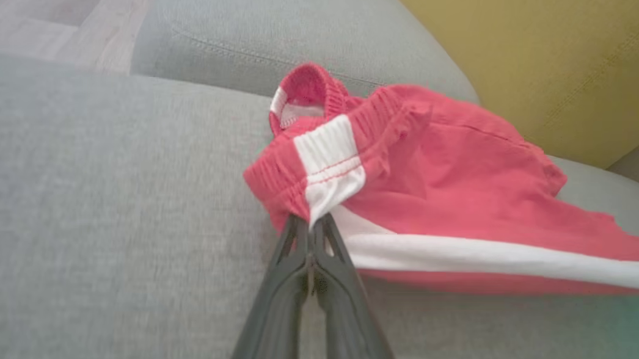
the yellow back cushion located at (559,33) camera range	479 mm
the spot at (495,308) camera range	160 mm
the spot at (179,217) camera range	137 mm
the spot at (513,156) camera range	232 mm
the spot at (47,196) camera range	123 mm
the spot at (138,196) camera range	138 mm
